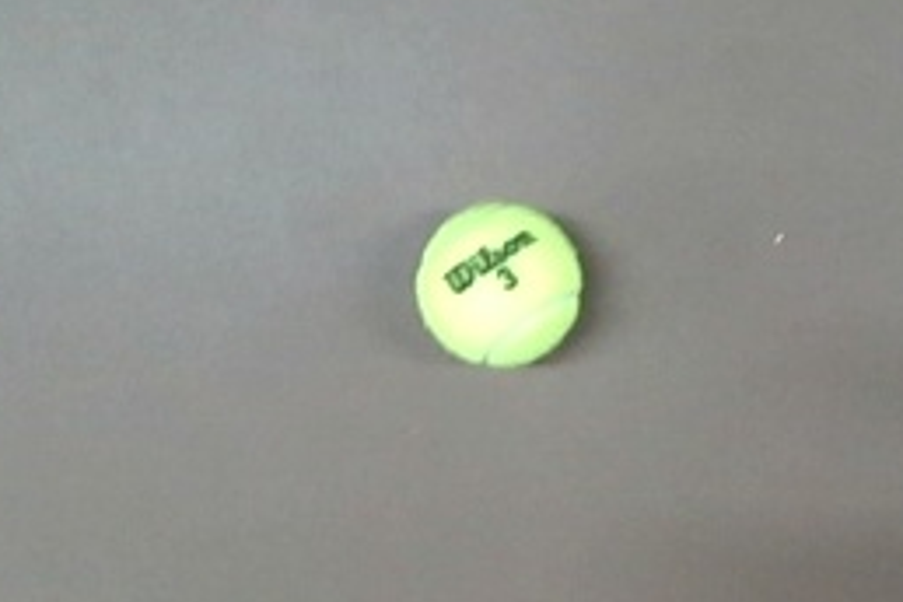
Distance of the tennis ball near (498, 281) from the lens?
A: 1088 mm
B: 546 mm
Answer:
B
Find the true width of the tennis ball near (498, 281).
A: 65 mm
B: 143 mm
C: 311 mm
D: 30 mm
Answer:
A
